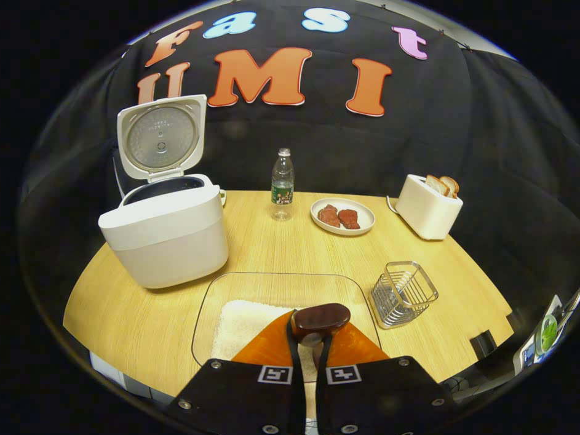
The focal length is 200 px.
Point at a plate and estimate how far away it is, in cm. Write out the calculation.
Pixel: (342, 203)
Edges: (310, 212), (374, 221)
Apparent size = √((374 - 310)² + (221 - 212)²) = 65 px
Real size ≈ 19.5 cm
Depth = focal length · real size / apparent size = 200 · 19.5 / 65 = 60.0 cm
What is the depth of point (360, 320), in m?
0.282
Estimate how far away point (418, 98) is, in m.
0.549
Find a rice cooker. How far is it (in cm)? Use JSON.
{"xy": [165, 234], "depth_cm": 23.0}
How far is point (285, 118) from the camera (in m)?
0.607
